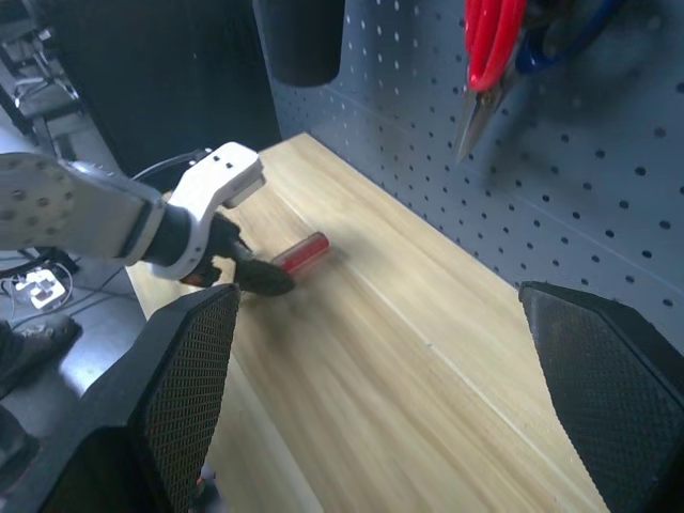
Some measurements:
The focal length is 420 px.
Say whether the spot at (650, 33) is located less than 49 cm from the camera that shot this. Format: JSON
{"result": true}
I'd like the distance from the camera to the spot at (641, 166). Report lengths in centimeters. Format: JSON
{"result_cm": 24.0}
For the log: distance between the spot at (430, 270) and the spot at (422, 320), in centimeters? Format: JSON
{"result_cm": 6.0}
